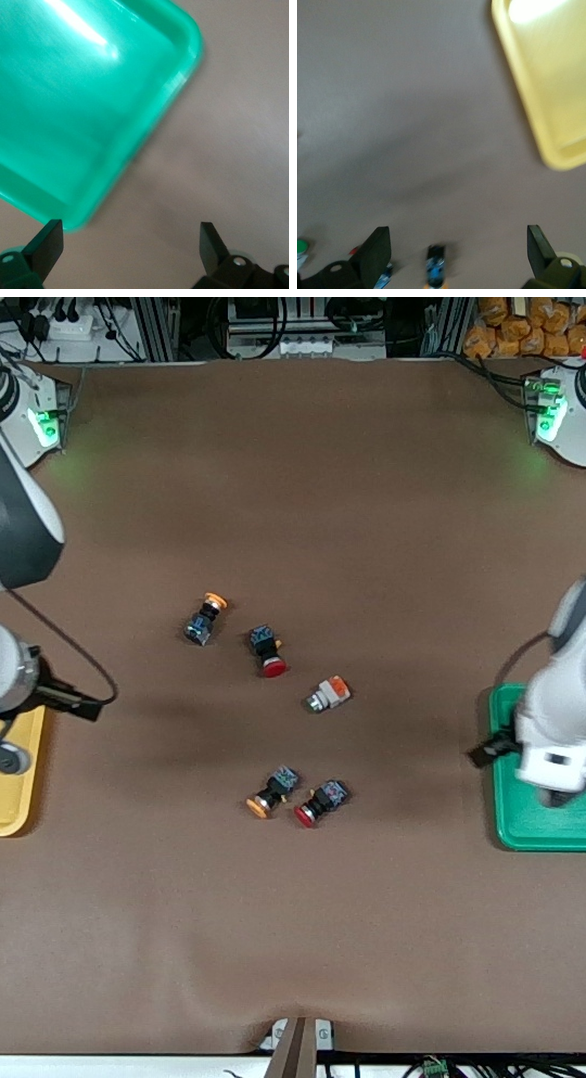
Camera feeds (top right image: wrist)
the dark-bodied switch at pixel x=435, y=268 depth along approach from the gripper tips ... 0.196 metres
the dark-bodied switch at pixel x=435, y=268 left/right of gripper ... left
